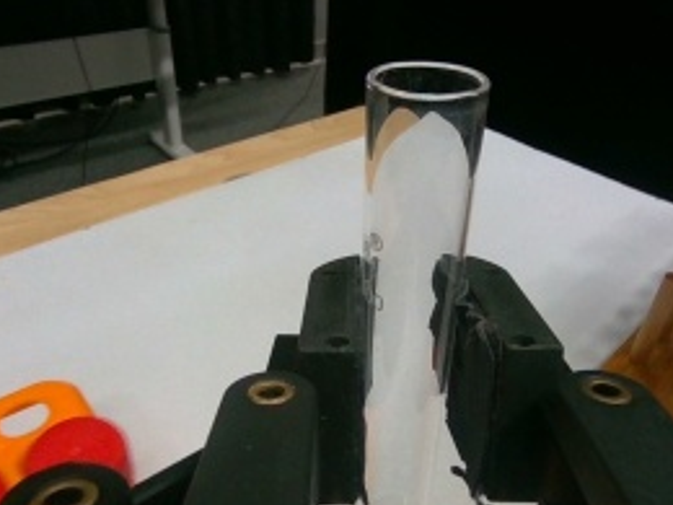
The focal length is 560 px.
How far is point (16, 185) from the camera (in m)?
1.64
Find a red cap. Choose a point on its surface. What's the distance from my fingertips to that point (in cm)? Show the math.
Where the fingertips would meet: pixel (400, 322), depth ≈ 11.4 cm
Red cap: pixel (84, 438), depth ≈ 20.4 cm
Ahead = object depth - fingertip depth = 20.4 - 11.4 = 9.0 cm
Right of the fingertips ≈ -10.8 cm
Down from the fingertips ≈ 4.8 cm
Total distance = sqrt(ahead^2 + right^2 + down^2) = sqrt(9.0^2 + (-10.8)^2 + 4.8^2) = 14.9 cm
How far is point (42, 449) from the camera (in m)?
0.20
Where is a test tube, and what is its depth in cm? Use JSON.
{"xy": [415, 128], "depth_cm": 6.7}
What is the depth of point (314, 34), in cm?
254.8
